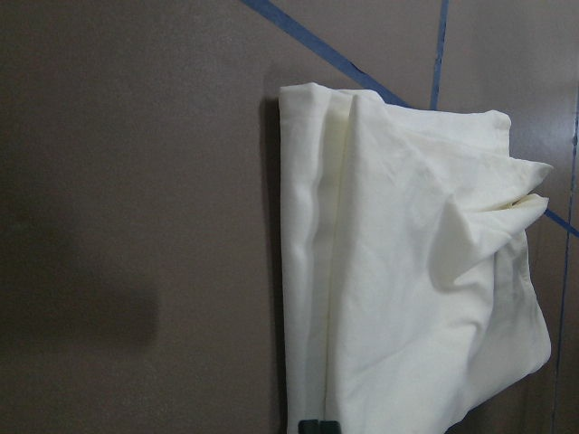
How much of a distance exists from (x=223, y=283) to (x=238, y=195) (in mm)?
44

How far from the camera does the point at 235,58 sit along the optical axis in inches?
8.25

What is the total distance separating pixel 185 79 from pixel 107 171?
0.185 ft

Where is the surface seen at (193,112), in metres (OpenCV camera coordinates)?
(-0.045, -0.049, 0.194)

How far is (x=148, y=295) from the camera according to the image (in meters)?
0.182

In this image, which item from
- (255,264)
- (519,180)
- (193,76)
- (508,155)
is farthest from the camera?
(508,155)

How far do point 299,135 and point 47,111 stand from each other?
0.115m

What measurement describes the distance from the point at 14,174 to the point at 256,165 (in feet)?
0.354

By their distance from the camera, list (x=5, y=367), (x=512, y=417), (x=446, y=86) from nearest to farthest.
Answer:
(x=5, y=367) < (x=446, y=86) < (x=512, y=417)

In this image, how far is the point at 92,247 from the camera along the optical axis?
0.166m

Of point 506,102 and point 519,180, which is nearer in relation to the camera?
point 519,180

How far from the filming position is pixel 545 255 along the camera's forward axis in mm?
526

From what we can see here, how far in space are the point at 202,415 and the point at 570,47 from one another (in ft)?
2.213

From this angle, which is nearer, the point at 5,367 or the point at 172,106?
the point at 5,367

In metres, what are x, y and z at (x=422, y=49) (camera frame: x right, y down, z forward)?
(0.103, -0.132, 0.326)

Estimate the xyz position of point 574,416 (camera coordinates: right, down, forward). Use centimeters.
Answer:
(42.9, 29.7, 62.8)

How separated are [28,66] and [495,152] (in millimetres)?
371

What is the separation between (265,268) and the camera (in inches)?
8.83

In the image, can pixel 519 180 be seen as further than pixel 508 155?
No

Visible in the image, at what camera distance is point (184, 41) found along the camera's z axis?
0.626 ft

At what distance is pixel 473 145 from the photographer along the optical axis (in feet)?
1.175

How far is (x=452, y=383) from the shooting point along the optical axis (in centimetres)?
30.0

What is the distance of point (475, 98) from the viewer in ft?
1.272
